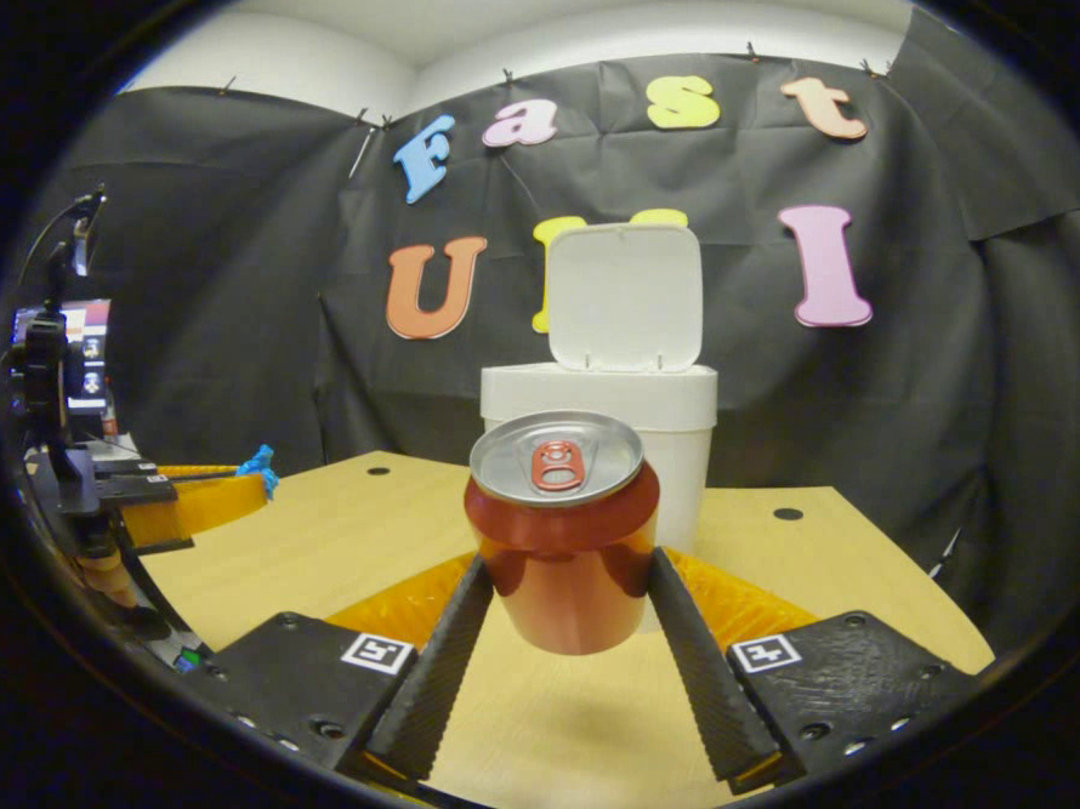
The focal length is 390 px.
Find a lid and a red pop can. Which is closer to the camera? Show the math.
Lid: at (621, 271), depth ≈ 44.7 cm
Red pop can: at (562, 491), depth ≈ 10.3 cm
Comparison: 10.3 < 44.7
Answer: red pop can
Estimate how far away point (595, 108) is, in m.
0.80
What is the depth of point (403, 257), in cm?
95.7
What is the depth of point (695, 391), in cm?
27.4
